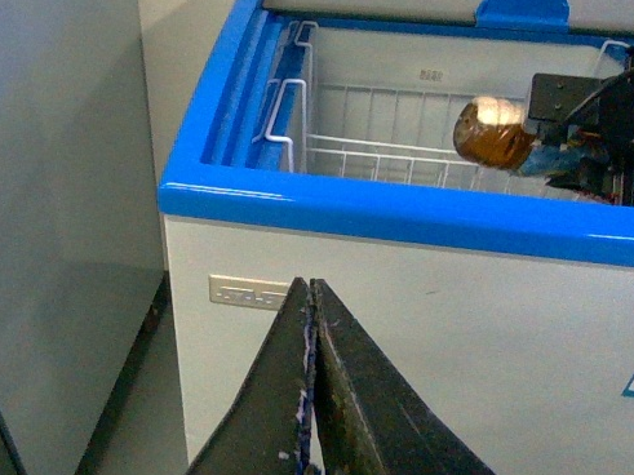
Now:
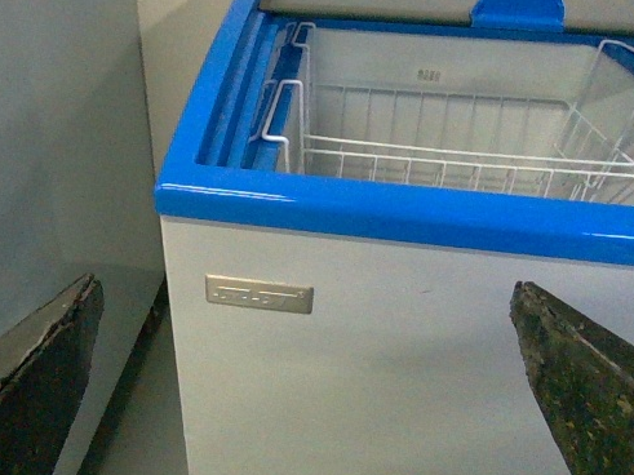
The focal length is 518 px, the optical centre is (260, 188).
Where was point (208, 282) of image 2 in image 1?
[212, 282]
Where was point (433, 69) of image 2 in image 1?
[435, 68]
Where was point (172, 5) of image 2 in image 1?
[173, 4]
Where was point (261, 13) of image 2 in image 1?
[264, 12]
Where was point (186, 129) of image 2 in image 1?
[189, 128]
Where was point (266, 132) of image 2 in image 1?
[270, 132]
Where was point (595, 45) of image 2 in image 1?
[599, 46]
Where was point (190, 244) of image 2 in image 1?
[194, 244]
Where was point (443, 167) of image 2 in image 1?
[446, 166]
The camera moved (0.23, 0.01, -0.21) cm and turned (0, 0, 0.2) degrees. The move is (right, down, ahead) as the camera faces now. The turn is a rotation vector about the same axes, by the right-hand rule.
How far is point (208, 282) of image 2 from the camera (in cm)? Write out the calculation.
Match in image 1: (212, 282)
Lens distortion: small
With the camera's turn undone = (212, 282) rotated by (0, 0, -0.2) degrees = (212, 282)
Disparity in x = 212 - 208 = 4 px, too small to triangulate
Depth ~ 33.9 cm
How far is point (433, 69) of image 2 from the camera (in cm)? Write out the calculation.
Match in image 1: (435, 68)
Lens distortion: small
With the camera's turn undone = (435, 68) rotated by (0, 0, -0.2) degrees = (435, 67)
Disparity in x = 435 - 433 = 2 px, too small to triangulate
Depth ~ 76.5 cm
